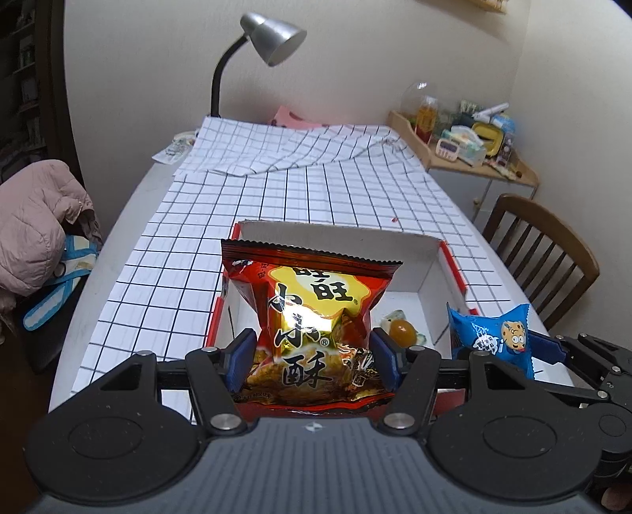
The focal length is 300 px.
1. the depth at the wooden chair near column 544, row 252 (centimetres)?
Close to 79.1 cm.
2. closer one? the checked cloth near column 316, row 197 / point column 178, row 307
Point column 178, row 307 is the nearer one.
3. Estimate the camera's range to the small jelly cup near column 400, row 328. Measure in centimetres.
I'd say 36.0 cm.
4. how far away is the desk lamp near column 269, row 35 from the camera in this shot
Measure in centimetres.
Around 56.5 cm.
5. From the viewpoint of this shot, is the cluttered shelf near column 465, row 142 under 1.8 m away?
yes
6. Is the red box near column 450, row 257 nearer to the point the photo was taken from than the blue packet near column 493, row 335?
no
